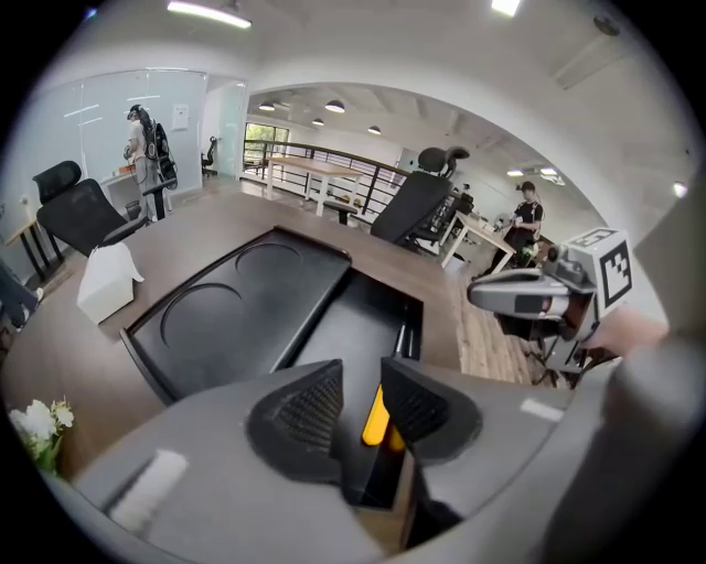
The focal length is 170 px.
**I need to know which is nearer the camera, the spot at (x=237, y=260) or the container located at (x=255, y=308).**
The container located at (x=255, y=308).

**From the camera's point of view, which is nearer: the spot at (x=286, y=180) or the yellow handle located at (x=377, y=414)?**
The yellow handle located at (x=377, y=414).

**Tell me the distance from the viewpoint to the spot at (x=403, y=238). Measure in cm. Write numbers in words.**
Sixty-nine centimetres.

**Estimate how far from the lens the spot at (x=354, y=188) is. Measure in cm. Write numbers in words.**
Two hundred twenty-nine centimetres.

**Give me the depth of the spot at (x=434, y=308). Measure in cm. Write numbers in words.**
Thirty-two centimetres.

**In this picture, how far from the camera is the spot at (x=414, y=371) in cm? Write numbers in words.**
Nine centimetres.

